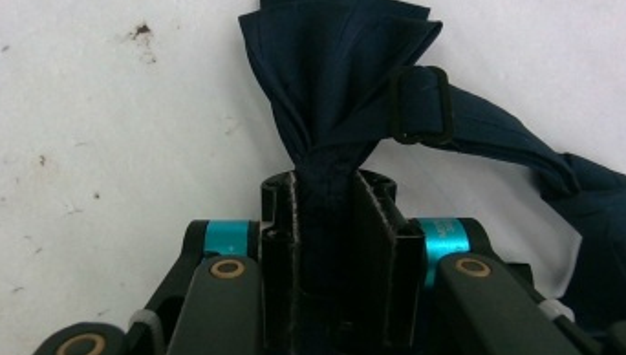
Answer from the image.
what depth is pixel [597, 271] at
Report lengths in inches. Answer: 3.7 in
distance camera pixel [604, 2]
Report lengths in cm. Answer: 12.2 cm
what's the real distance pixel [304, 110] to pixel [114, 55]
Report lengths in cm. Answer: 6.8 cm
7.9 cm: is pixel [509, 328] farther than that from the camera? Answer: no
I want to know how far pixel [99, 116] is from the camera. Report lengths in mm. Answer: 118 mm
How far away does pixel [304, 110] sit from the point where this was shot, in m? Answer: 0.094 m
